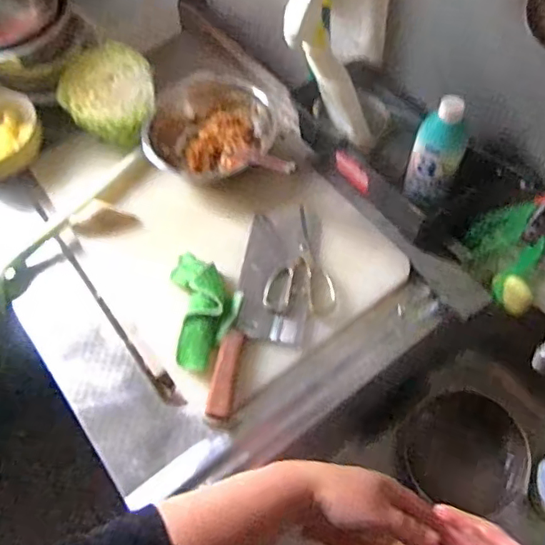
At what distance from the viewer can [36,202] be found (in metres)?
0.962

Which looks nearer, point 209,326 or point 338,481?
point 338,481

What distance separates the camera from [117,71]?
93.0 cm

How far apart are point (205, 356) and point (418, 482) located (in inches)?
15.76

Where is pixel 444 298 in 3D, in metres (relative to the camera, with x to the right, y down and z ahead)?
(0.249, 0.038, 0.803)

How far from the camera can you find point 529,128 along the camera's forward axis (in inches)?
28.05

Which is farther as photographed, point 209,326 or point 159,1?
point 159,1

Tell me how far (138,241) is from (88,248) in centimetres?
7.7

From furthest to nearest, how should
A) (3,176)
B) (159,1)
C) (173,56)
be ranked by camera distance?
(159,1) > (173,56) > (3,176)

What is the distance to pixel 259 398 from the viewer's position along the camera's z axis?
0.733 m

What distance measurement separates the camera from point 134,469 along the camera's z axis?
27.87 inches

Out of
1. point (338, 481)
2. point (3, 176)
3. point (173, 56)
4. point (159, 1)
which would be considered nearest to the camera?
point (338, 481)

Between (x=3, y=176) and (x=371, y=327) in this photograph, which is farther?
(x=3, y=176)

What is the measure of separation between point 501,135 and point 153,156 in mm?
533

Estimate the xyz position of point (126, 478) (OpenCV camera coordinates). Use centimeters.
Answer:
(-17.6, 24.8, 70.1)

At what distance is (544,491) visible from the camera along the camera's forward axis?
0.789m

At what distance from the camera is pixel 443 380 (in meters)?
0.895

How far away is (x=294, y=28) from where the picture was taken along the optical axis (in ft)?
2.250

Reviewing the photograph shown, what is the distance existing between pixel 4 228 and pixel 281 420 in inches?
23.28

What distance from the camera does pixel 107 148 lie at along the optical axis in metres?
1.013

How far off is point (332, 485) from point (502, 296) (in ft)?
1.407

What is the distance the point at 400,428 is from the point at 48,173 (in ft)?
2.348

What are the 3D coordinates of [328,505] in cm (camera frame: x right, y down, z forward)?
(4.7, 19.2, 47.3)
